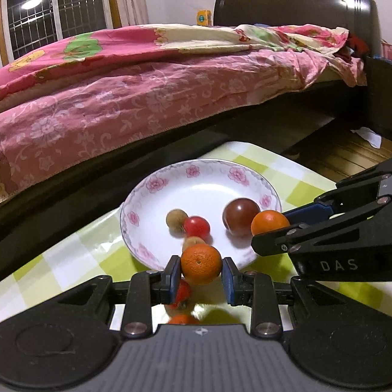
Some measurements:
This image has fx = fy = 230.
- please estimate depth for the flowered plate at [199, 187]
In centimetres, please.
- approximately 30.5 cm
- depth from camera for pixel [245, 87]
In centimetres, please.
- approximately 38.4 cm
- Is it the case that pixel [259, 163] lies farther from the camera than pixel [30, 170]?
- yes
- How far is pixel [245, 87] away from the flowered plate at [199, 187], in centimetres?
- approximately 22.9 cm
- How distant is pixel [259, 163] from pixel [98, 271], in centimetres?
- approximately 28.2 cm
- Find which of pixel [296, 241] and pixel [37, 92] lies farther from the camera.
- pixel [37, 92]
